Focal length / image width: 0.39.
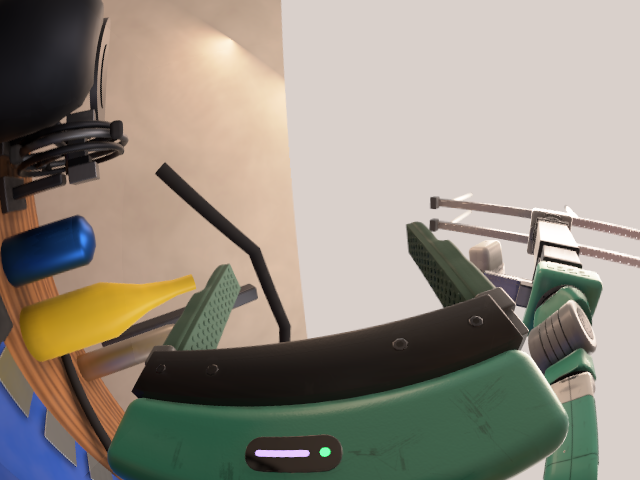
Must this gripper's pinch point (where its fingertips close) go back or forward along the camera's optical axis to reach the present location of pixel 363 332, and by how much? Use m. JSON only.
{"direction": "back", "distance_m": 0.090}

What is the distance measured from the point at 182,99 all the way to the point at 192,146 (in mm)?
229

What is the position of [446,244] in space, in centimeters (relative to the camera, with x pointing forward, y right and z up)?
(11.1, 6.1, -0.2)

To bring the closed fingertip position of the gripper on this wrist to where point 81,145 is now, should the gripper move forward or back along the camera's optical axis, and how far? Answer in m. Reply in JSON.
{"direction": "forward", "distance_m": 0.034}

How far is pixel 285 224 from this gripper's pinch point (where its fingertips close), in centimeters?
126.7

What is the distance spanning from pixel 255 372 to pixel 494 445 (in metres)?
0.056

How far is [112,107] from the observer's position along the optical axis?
2.225 feet

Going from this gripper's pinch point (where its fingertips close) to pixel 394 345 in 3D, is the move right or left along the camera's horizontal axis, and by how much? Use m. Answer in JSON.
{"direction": "right", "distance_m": 0.019}

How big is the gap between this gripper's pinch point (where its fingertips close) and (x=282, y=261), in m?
1.298

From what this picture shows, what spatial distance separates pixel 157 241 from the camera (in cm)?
93.6

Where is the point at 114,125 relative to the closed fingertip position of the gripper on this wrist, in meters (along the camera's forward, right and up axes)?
(0.058, -0.246, 0.149)

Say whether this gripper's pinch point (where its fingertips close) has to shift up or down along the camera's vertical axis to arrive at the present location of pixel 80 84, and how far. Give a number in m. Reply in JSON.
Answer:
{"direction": "up", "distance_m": 0.197}

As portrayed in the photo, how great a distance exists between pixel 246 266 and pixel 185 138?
2.307 ft

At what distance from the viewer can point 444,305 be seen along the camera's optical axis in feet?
0.325

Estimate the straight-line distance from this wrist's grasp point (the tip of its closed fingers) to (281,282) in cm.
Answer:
133.5

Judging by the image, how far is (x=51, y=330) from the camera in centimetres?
16.8

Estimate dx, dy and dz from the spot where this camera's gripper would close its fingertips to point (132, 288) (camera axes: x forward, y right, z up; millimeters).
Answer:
(119, -252, -54)

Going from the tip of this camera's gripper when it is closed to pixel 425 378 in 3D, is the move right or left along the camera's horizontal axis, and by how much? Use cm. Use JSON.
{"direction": "right", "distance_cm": 2.4}

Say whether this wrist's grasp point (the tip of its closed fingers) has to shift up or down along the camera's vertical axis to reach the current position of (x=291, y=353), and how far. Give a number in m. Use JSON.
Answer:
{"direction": "down", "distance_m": 0.018}

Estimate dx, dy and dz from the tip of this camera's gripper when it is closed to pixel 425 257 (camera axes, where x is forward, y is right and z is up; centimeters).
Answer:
(-3.5, 5.3, 0.3)
